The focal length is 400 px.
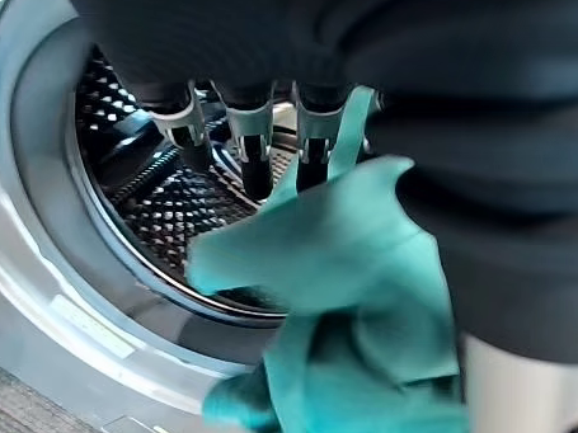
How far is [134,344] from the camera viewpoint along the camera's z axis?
37.7cm

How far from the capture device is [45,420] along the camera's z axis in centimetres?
50.9

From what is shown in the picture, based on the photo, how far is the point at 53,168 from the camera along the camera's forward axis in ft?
1.033

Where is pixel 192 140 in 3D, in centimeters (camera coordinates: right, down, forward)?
(-3.5, -2.8, 14.9)

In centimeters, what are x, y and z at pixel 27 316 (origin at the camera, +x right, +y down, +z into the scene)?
(-24.8, 9.6, 37.6)

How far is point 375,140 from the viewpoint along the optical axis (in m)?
0.072

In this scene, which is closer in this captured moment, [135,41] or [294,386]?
[135,41]

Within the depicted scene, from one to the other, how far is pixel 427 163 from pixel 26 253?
0.381 meters

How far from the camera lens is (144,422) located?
0.451 m

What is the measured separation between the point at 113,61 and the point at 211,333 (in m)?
0.325

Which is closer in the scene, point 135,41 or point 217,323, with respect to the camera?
point 135,41

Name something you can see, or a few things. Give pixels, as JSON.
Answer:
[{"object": "teal cloth", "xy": [351, 338]}, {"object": "perforated drum", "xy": [145, 198]}]

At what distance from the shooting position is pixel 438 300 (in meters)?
0.117

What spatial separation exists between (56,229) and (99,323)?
0.315 feet

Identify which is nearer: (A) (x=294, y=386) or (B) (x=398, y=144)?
(B) (x=398, y=144)

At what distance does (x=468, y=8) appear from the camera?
0.048 m

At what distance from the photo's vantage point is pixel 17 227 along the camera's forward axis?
1.103 feet
